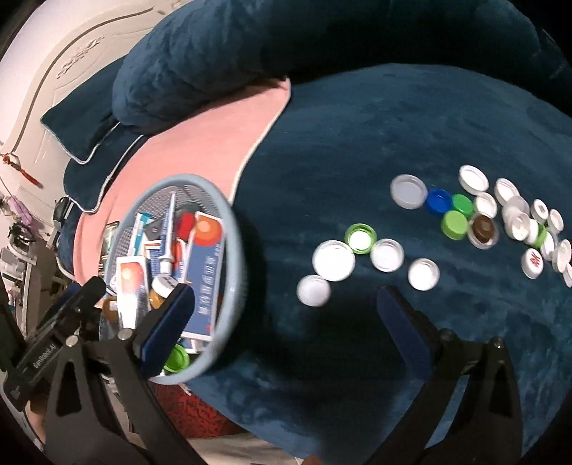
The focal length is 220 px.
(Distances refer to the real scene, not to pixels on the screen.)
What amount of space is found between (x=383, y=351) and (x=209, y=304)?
17.2cm

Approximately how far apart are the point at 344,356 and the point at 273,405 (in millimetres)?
102

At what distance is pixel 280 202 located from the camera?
0.281 m

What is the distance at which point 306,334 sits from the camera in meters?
0.221

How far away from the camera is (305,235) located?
25.3 centimetres

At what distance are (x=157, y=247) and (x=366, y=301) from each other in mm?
237

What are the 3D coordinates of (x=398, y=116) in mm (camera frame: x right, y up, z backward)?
(178, 187, -266)

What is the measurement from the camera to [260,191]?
0.975ft

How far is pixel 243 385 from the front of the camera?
0.718 feet

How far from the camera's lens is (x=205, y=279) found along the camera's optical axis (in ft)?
0.642

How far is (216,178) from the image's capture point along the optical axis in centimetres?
34.0

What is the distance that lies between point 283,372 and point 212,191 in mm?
208

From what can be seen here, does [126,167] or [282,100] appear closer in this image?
[282,100]

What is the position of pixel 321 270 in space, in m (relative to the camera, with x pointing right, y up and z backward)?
(0.039, -0.033, -0.221)

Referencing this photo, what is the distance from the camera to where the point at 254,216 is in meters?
0.287

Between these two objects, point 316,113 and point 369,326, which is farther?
point 316,113

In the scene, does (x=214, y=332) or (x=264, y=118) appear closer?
(x=214, y=332)

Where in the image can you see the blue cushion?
(358, 150)
